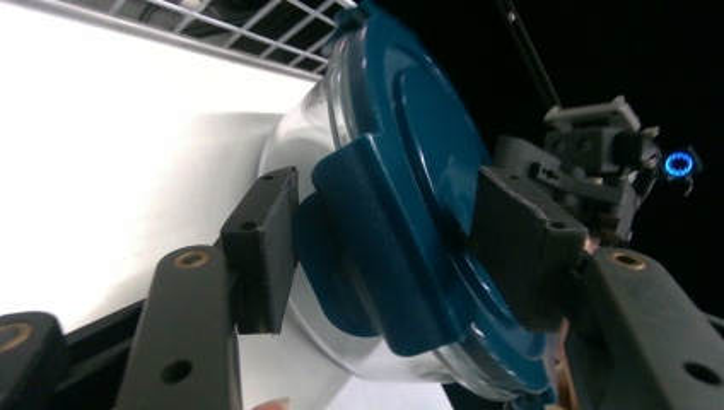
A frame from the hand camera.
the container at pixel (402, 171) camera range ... 0.10 m
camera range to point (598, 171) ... 0.24 m
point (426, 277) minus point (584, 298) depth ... 0.03 m
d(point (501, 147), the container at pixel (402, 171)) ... 0.10 m
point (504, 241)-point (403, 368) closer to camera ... point (504, 241)
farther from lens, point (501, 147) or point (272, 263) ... point (501, 147)
